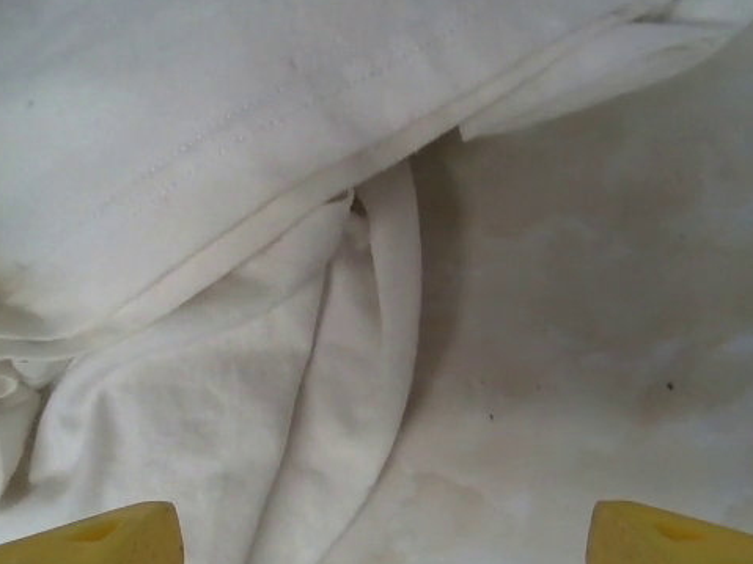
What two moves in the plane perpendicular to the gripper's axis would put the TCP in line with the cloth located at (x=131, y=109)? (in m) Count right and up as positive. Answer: (-0.055, 0.052)
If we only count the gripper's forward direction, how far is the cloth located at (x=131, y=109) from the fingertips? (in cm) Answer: 7.0
